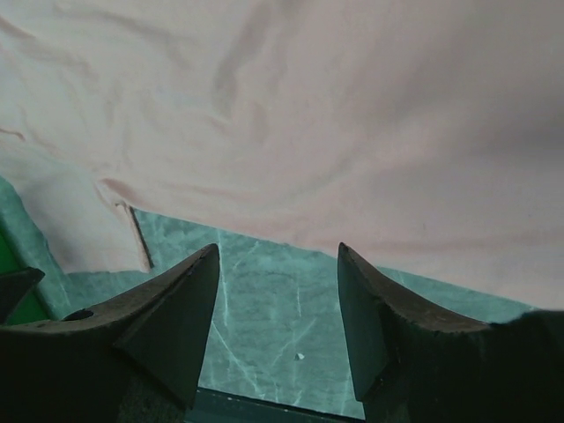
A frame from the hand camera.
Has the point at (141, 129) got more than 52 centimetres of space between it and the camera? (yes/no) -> no
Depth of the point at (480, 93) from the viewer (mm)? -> Roughly 171 millimetres from the viewpoint.
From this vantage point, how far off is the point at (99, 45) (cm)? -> It's roughly 26.5 centimetres from the lens.
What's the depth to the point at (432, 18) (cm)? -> Its depth is about 16.7 centimetres.
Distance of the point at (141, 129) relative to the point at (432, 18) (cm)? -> I'd say 22.5 centimetres.
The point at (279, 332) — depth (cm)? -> Around 31.7 centimetres.
